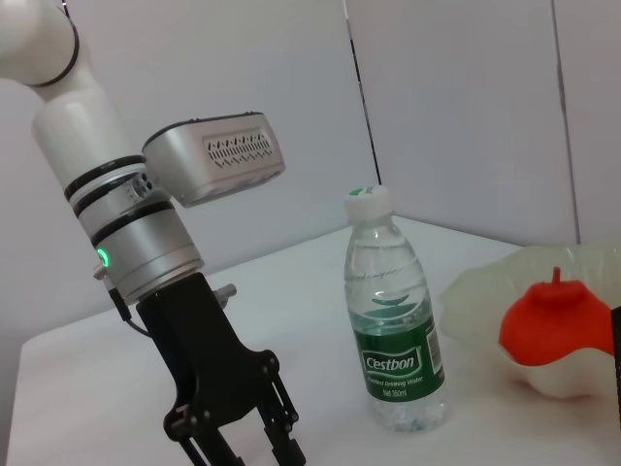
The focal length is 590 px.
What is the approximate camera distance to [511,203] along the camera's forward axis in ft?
2.487

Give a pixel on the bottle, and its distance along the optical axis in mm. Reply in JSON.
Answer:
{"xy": [393, 312], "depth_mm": 408}

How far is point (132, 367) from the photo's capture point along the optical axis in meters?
0.653

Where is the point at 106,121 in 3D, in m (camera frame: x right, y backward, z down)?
(-0.134, -0.376, -0.071)

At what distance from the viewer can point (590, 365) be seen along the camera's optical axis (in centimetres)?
38.1

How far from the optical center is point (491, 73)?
0.712 metres

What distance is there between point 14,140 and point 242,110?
31.9 centimetres

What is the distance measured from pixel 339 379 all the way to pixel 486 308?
146 mm

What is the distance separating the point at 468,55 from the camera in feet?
2.413

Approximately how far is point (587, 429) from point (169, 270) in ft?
0.961

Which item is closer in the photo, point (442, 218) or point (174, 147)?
point (174, 147)

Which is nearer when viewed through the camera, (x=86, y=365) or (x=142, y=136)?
(x=86, y=365)

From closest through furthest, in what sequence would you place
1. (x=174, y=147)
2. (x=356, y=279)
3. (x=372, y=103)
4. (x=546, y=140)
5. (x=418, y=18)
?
(x=174, y=147) → (x=356, y=279) → (x=546, y=140) → (x=418, y=18) → (x=372, y=103)

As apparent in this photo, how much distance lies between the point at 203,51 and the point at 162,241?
1.906ft

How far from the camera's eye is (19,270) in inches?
32.25

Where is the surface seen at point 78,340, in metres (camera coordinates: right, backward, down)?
(-0.313, -0.777, 0.139)

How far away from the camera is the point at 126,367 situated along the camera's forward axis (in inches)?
25.86

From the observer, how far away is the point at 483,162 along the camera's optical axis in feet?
2.557
